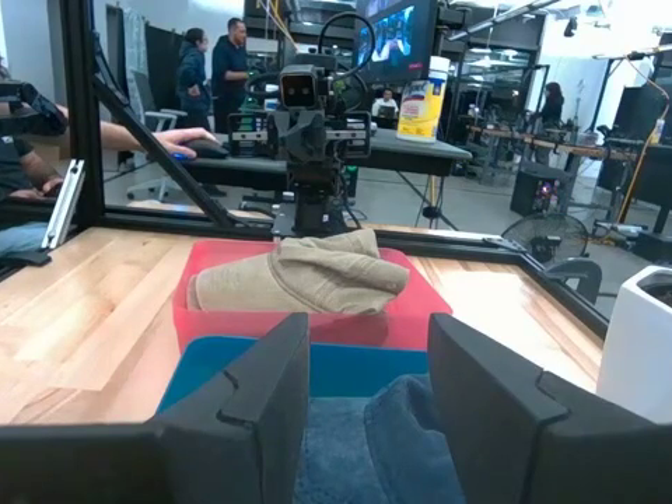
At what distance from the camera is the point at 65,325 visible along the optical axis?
0.464 meters

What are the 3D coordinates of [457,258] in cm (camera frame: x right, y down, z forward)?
(21.4, 1.1, 80.6)

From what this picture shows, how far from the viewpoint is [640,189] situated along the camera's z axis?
11.746ft

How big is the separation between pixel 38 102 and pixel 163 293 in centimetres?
47.1

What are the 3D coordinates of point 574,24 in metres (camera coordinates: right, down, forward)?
(2.283, -2.176, 4.336)

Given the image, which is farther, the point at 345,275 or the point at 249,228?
the point at 249,228

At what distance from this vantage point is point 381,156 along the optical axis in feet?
3.521

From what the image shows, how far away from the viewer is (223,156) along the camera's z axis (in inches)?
42.38

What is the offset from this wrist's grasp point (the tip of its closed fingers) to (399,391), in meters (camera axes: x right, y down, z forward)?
(0.029, 0.066, 0.166)

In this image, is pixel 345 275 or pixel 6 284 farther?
pixel 6 284

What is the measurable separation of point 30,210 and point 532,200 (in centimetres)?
370.6

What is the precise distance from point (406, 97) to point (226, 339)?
3.166ft

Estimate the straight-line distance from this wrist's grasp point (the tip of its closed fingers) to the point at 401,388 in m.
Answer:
0.184

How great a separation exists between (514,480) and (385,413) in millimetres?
206

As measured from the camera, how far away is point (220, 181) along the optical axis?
103.3 centimetres

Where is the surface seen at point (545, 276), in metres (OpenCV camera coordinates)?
(0.328, 0.038, 0.712)

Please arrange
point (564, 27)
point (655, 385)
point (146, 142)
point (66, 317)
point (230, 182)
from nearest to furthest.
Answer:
point (655, 385)
point (66, 317)
point (146, 142)
point (230, 182)
point (564, 27)

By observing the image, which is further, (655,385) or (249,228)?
(249,228)

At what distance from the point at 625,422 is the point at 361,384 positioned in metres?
0.296

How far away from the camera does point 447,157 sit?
110.5 cm

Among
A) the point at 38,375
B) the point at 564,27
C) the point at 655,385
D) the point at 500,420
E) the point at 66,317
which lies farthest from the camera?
the point at 564,27

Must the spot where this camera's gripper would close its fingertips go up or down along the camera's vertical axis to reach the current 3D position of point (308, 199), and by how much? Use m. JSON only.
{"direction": "up", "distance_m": 0.104}

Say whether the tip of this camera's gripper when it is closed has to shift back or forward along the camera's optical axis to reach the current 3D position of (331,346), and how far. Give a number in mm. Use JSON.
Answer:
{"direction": "forward", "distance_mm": 236}

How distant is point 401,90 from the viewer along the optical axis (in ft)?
4.189

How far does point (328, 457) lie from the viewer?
0.802 feet

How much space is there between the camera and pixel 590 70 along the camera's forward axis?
4337 millimetres

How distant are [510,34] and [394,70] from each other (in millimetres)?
4096
